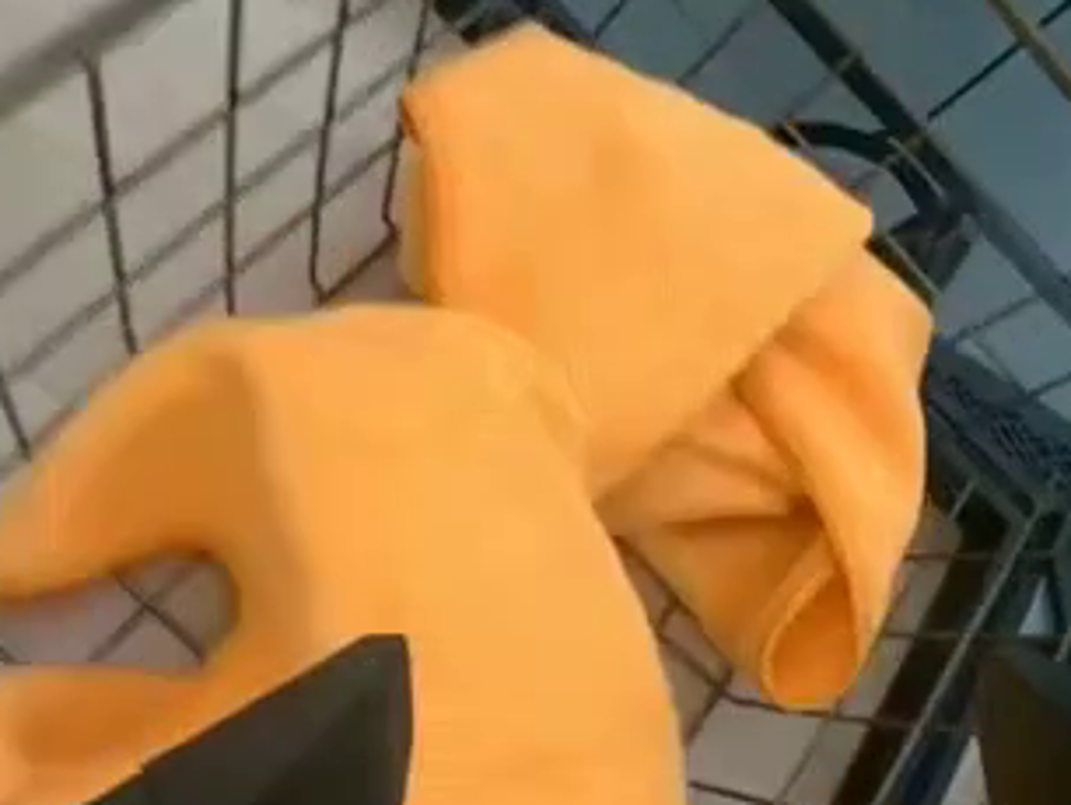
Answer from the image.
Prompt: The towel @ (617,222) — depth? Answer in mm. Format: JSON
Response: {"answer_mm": 244}

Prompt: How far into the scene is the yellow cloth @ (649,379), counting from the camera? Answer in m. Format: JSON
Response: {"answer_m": 0.247}

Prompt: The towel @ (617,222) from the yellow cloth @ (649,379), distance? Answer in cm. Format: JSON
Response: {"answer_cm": 3.4}

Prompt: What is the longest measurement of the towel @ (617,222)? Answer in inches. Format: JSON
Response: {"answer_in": 6.1}

